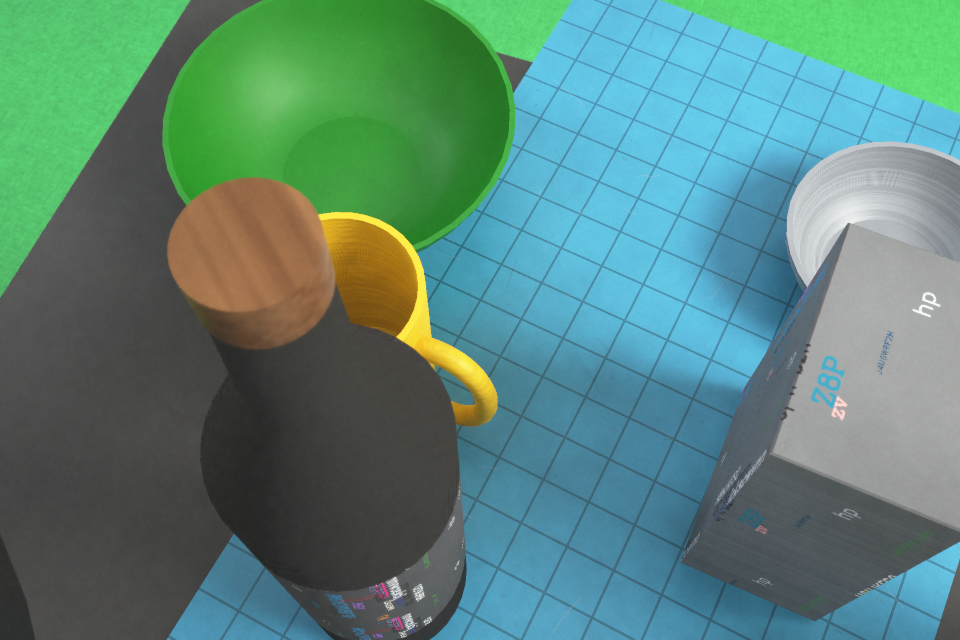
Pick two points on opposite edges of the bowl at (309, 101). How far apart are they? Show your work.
Physical span ≈ 17.9 cm
Opposite edges: (178, 74), (511, 144)
Apparent span = √((511 - 178)² + (144 - 74)²) = 340 px
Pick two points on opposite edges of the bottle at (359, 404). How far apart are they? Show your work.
Physical span ≈ 7.0 cm
Opposite edges: (203, 429), (446, 391)
Apparent span = √((446 - 203)² + (429 - 391)²) = 246 px
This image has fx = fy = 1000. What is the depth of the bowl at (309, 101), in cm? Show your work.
Distance from the camera = focal length · physical span / apparent span = 1000 · 17.9 / 340 = 52.6 cm
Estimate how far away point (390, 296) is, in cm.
47.5
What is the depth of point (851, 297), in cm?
34.3
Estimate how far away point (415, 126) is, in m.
0.566
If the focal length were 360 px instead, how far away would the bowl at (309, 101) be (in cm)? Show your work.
Distance from the camera = focal length · physical span / apparent span = 360 · 17.9 / 340 = 19.0 cm
